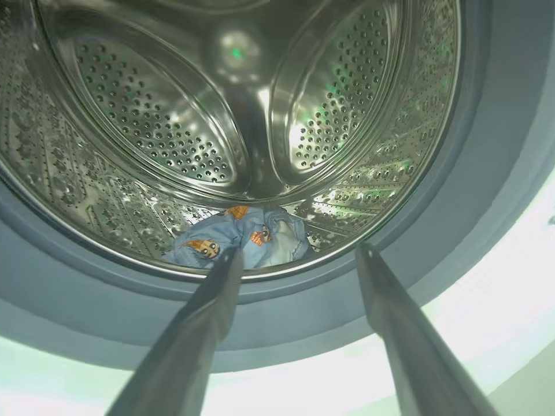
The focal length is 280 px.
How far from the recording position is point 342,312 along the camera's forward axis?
0.208m

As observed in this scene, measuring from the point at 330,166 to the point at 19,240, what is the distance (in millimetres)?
390

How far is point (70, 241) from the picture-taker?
216mm

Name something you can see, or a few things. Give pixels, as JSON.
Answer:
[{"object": "drum", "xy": [140, 115]}]

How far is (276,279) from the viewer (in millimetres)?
262

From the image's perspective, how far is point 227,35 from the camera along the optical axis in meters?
0.347

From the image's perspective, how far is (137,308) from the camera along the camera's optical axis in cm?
21.8

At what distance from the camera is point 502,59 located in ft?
0.355

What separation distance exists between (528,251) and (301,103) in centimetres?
33.4

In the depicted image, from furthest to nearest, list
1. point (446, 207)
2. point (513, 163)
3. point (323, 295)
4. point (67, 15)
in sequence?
point (67, 15), point (323, 295), point (446, 207), point (513, 163)

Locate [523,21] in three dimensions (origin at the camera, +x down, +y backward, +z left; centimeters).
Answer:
(-7.2, -9.2, -9.3)

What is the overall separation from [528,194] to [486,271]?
0.228 ft

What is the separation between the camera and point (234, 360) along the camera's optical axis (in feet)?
0.716

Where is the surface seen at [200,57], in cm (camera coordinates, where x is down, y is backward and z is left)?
(-19.4, -36.4, 9.8)

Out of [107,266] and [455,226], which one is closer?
[455,226]

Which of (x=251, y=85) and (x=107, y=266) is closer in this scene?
(x=107, y=266)

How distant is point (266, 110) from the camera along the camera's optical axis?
412 mm

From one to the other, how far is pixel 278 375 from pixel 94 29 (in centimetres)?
41.6
